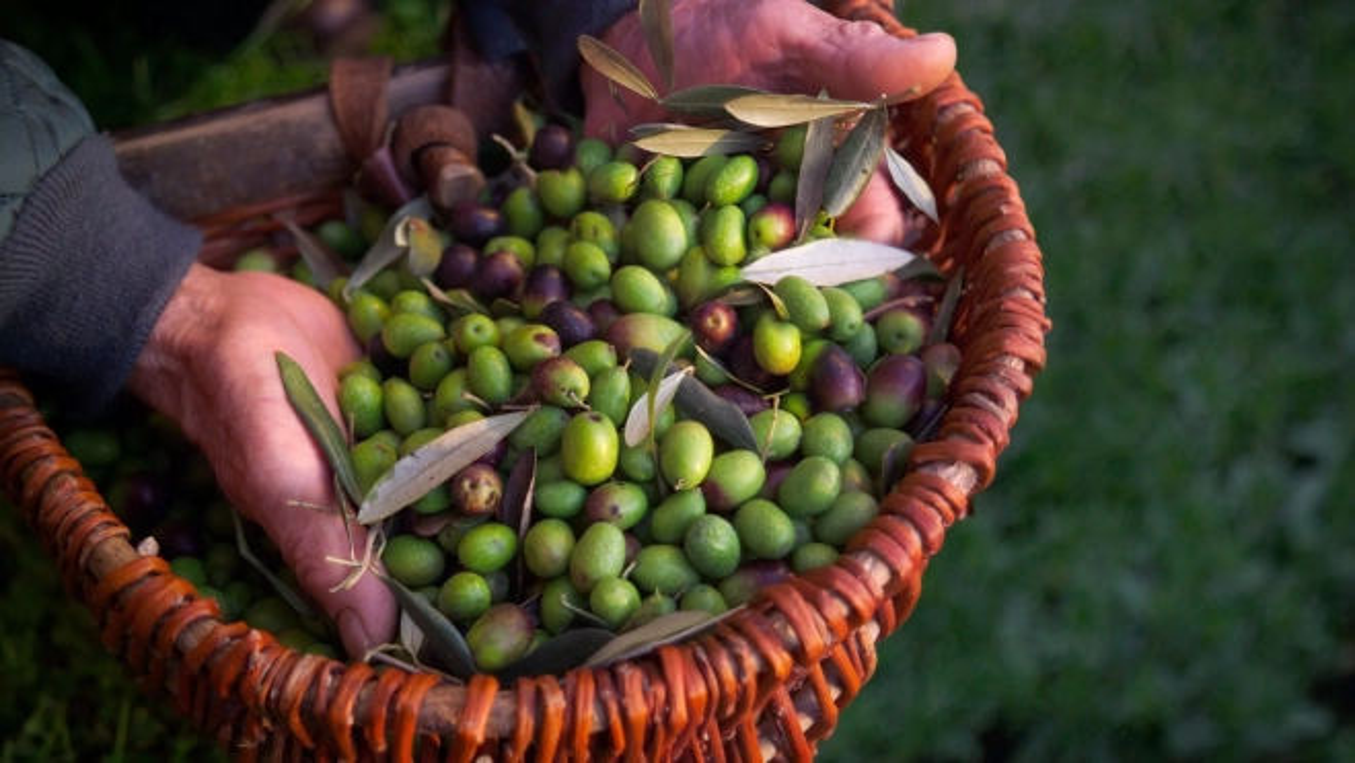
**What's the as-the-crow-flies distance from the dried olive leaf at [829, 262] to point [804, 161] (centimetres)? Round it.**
About 4 centimetres, straight-line.

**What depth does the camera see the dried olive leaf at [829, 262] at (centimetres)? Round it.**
The depth is 76 centimetres.

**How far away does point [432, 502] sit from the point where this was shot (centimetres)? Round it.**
Depth: 72 centimetres.

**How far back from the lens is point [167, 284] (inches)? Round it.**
It's roughly 31 inches from the lens.

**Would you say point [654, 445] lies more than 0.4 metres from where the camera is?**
Yes.

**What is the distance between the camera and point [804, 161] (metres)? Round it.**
I'd estimate 0.76 metres.

